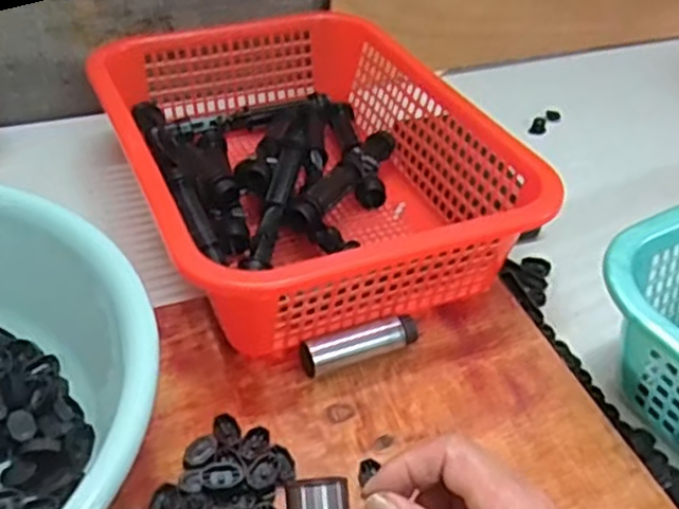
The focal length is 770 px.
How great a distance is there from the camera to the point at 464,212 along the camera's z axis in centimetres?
57.3

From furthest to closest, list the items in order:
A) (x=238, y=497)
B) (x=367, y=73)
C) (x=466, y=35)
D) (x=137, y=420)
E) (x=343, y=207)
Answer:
1. (x=466, y=35)
2. (x=367, y=73)
3. (x=343, y=207)
4. (x=238, y=497)
5. (x=137, y=420)

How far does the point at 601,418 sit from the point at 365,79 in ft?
1.150

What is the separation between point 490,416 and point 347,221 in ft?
0.648

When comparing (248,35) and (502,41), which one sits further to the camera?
(502,41)

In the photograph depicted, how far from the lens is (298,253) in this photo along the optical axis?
0.556m

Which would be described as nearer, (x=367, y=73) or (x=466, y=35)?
(x=367, y=73)

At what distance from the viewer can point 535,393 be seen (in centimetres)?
48.5

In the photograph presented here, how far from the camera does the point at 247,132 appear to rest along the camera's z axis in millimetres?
686

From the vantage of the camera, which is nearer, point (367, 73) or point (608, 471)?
point (608, 471)

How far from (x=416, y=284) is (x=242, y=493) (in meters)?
0.170

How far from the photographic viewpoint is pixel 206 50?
662 millimetres

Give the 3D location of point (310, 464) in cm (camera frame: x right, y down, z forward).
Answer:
(-1.6, 11.7, 42.9)

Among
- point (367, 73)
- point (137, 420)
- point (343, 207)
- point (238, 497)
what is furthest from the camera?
point (367, 73)

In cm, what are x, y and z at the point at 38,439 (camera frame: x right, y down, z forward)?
(-16.2, 10.0, 40.8)

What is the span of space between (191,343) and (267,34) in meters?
0.318

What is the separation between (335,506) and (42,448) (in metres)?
0.179

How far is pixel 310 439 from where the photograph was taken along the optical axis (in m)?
0.443

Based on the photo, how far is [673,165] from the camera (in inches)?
27.58

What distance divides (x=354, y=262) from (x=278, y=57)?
0.309m

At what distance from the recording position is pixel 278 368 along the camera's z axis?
0.482 m

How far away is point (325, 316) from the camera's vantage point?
18.68 inches

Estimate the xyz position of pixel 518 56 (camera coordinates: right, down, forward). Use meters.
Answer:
(0.193, -0.214, 0.832)
